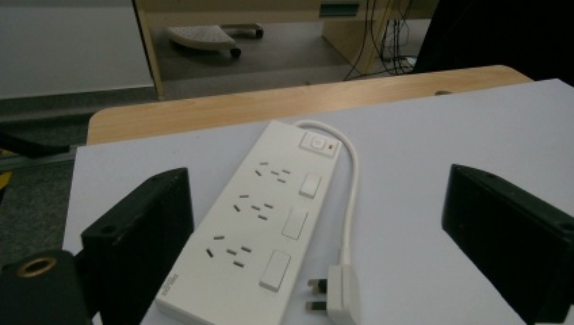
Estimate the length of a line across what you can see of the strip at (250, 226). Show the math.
Real size ≈ 8.5 cm
Opposite edges: (209, 212), (307, 247)
Apparent size = √((307 − 209)² + (247 − 212)²) = 104 px
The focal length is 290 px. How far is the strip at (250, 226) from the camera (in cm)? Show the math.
Depth = focal length × real size ÷ apparent size = 290 × 8.5 ÷ 104 = 23.7 cm
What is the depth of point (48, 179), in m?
1.069
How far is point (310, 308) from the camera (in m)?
0.215
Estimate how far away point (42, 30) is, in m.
1.097
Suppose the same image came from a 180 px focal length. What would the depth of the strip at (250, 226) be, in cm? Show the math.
Depth = focal length × real size ÷ apparent size = 180 × 8.5 ÷ 104 = 14.7 cm
